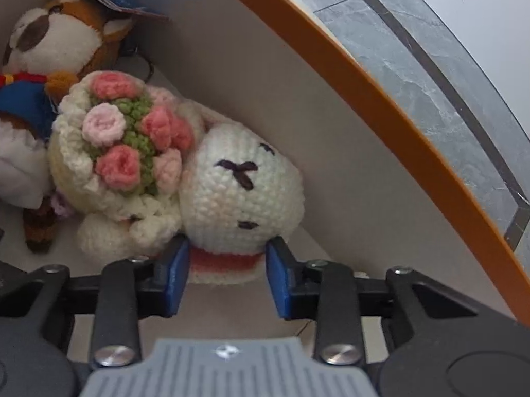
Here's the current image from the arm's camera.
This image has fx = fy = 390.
Would turning the camera to the left make the plush fox drift toward the edge of the frame? Answer: no
If this photo were flipped upside down, would the plush fox appear above the crocheted rabbit? Answer: no
Trimming the image upward from its lower edge, which of the plush fox or the crocheted rabbit is the first to be trimmed off? Answer: the crocheted rabbit
Exchanging the plush fox with the crocheted rabbit, does the crocheted rabbit travel toward the image's right or left side? Answer: left
